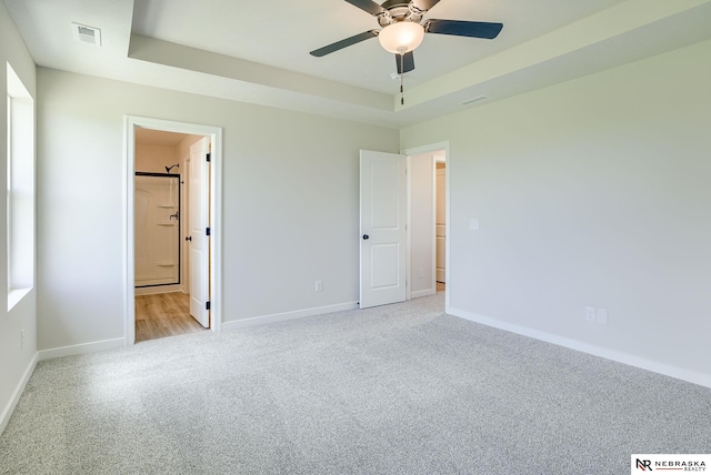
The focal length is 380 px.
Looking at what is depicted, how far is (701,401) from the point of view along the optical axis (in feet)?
8.01

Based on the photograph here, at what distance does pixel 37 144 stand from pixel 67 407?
6.87ft

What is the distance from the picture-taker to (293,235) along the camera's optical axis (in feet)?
14.5

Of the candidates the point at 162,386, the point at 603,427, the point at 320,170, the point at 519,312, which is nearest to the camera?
the point at 603,427

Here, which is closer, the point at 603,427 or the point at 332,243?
the point at 603,427

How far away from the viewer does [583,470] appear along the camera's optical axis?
5.80 ft

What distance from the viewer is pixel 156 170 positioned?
6062mm

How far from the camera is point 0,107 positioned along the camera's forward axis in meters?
2.06

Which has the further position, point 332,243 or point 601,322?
point 332,243

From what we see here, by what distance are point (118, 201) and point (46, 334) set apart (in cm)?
124

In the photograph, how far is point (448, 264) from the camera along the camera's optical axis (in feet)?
15.2

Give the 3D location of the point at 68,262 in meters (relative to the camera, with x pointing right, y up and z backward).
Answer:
(-2.44, -0.21, -3.21)

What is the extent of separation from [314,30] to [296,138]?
5.35 feet

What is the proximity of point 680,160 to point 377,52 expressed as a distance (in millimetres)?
2476

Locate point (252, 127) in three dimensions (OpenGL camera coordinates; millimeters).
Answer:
(-1115, 1200, -4102)

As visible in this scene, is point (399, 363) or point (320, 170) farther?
point (320, 170)

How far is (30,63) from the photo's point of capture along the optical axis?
2.85m

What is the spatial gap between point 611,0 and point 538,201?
1724 millimetres

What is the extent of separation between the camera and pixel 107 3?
2.21 metres

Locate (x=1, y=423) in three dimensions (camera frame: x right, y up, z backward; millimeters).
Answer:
(-1920, -1010, -2051)

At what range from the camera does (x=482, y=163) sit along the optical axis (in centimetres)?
421

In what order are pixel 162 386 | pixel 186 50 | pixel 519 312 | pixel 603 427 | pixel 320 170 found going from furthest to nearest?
pixel 320 170, pixel 519 312, pixel 186 50, pixel 162 386, pixel 603 427

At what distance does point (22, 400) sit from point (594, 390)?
3.78m
